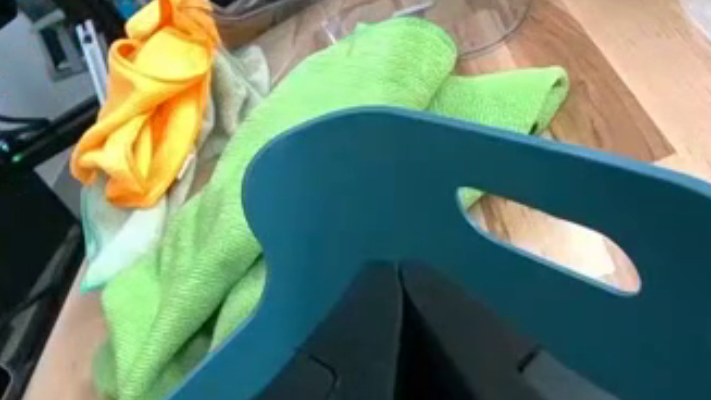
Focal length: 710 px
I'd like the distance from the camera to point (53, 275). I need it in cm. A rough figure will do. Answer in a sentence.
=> As far as I can tell, point (53, 275) is 55 cm from the camera.
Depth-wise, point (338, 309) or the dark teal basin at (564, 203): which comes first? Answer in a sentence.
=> Weighing point (338, 309) against the dark teal basin at (564, 203) for camera distance, the nearer is point (338, 309).
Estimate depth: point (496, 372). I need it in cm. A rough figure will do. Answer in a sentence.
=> The depth of point (496, 372) is 7 cm.
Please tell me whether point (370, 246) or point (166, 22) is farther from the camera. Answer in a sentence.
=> Of the two, point (370, 246) and point (166, 22), the farther is point (166, 22).
